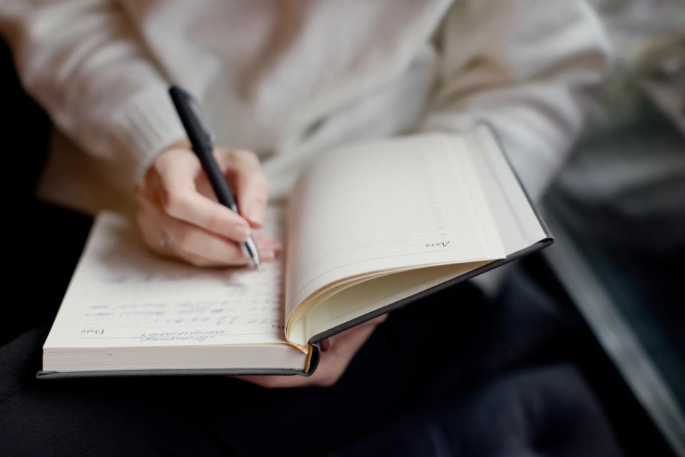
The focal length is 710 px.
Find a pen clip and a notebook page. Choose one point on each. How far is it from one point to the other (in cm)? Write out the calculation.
Pen clip: at (198, 114), depth: about 44.5 cm
Notebook page: at (164, 296), depth: about 40.8 cm
Offset in the image plane: about 11.1 cm
Depth offset = 44.5 - 40.8 = 3.7 cm
Total distance = sqrt(offset in the image plane^2 + depth offset^2) = sqrt(11.1^2 + 3.7^2) = 11.7 cm
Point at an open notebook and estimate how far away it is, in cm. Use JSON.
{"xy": [320, 272], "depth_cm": 37.2}
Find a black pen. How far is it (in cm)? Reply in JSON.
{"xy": [206, 156], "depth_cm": 42.7}
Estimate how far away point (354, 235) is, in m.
0.387
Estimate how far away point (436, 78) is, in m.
0.572
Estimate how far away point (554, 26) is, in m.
0.496
